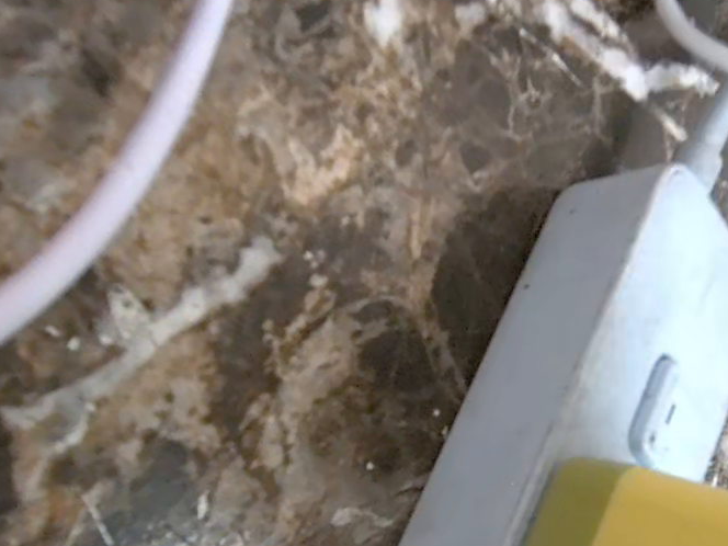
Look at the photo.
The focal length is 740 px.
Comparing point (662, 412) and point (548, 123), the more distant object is point (548, 123).
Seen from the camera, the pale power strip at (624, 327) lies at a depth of 4.7 in.
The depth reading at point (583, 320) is 4.7 in.
